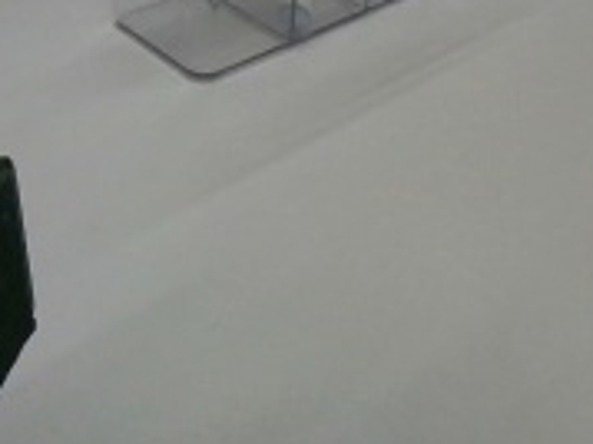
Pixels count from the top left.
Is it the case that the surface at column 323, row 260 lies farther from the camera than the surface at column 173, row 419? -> Yep.
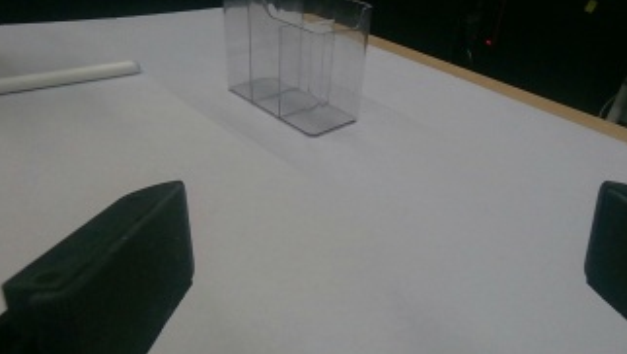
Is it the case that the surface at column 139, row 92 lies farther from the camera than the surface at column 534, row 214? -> Yep.
